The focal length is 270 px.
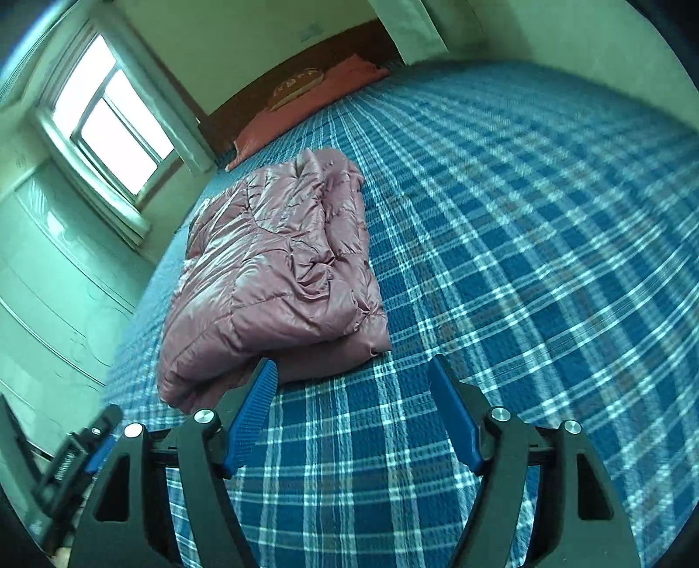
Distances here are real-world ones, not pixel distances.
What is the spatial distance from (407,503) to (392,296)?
0.149 m

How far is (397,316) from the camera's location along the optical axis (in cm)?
19.6

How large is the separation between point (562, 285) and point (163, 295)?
2.231 ft

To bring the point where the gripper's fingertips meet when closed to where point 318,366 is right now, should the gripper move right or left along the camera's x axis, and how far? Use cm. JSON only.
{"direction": "left", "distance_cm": 2.8}

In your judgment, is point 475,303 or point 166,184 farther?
point 166,184

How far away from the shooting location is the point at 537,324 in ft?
0.449

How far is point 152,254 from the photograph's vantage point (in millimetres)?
2161

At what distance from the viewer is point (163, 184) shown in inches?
68.15

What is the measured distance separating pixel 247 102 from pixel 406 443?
202.6cm

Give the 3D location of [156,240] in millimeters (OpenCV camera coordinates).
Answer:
(-1932, -509, 2064)

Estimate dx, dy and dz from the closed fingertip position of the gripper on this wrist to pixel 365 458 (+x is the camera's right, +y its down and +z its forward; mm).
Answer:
(6, 66, 14)

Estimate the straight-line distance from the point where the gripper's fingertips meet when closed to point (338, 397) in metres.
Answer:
0.065

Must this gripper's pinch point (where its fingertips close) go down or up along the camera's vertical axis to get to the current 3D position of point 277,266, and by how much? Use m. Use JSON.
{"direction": "up", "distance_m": 0.056}

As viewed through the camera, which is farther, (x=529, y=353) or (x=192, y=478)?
(x=529, y=353)

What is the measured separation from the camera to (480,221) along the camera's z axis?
0.206 m

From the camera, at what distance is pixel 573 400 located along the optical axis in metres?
0.099

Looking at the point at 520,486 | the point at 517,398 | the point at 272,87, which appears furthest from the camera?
the point at 272,87

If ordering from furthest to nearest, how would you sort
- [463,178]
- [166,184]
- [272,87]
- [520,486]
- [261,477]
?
[166,184], [272,87], [463,178], [261,477], [520,486]

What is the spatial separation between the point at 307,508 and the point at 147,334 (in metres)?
0.502

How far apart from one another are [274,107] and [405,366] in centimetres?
155.3

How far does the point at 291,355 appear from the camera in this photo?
19.4cm

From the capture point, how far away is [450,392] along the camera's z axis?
0.271 feet

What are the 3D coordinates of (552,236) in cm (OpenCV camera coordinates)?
(15.1, -4.3, 16.0)

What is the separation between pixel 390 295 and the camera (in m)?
0.211

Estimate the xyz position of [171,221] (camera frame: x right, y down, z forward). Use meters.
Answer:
(-1.664, -0.649, 1.967)

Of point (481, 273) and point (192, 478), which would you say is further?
point (481, 273)

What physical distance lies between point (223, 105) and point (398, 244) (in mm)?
1960
